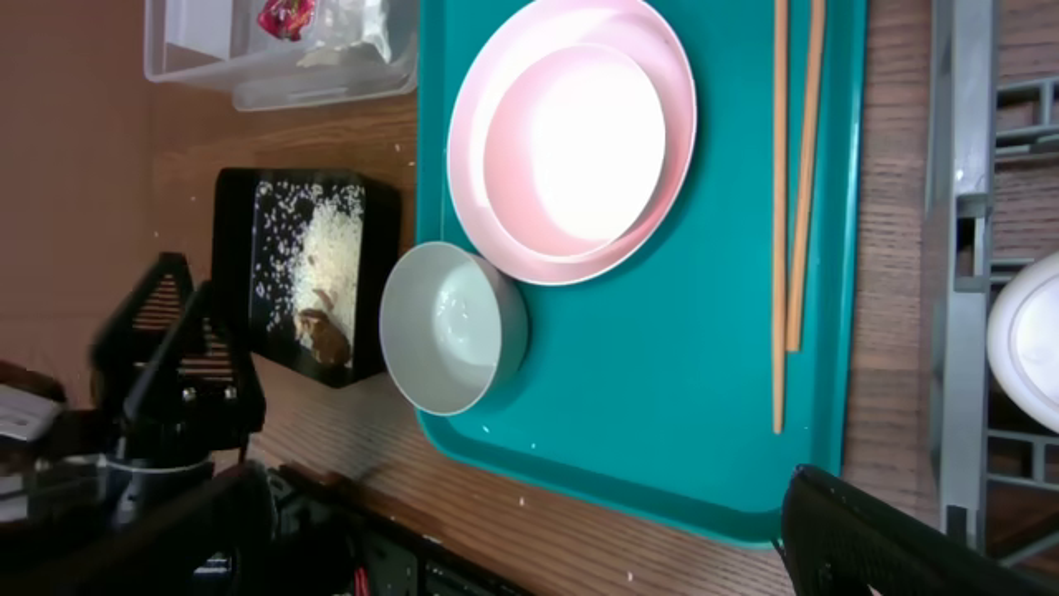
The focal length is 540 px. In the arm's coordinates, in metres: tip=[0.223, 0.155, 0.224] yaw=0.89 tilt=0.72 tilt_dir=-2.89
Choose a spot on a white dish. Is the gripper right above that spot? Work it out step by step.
White dish: pixel (1031, 333)
Spot straight below the gripper: (779, 355)
Error right in the picture ≈ 0.083 m
Error up in the picture ≈ 0.025 m
Picture right, in the arm's axes = (cos(yaw), sin(yaw)) = (cos(0.89), sin(0.89)) = (0.629, 0.777)
Picture up, in the arm's axes = (-sin(yaw), cos(yaw)) = (-0.777, 0.629)
Move = error right × picture right + error up × picture up = 0.083 × (0.629, 0.777) + 0.025 × (-0.777, 0.629) = (0.033, 0.080) m
New position = tip + move = (0.223, 0.155) + (0.033, 0.080) = (0.256, 0.235) m
Length of the move = √(0.033² + 0.080²) = 0.087 m
Lined up (within 0.02 m)? 0.087 ≥ 0.02, so no
